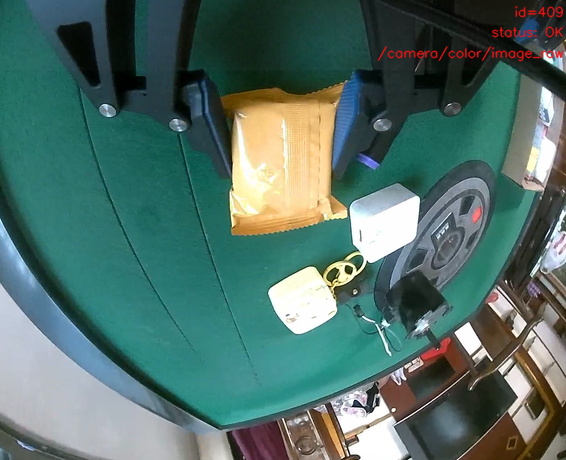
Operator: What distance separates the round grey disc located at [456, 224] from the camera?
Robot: 23.8 centimetres
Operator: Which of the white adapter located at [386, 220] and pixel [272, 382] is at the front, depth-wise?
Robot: The white adapter located at [386, 220]
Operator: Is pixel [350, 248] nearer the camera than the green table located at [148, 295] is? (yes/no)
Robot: No
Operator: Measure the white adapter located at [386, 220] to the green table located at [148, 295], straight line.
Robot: 17.9 centimetres
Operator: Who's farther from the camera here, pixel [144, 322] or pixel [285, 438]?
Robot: Pixel [285, 438]
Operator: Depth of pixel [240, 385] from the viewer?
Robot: 28.8 centimetres
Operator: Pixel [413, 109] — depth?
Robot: 7.3 centimetres
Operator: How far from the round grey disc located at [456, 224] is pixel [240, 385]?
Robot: 34.8 centimetres
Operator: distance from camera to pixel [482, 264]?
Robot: 36.0 centimetres
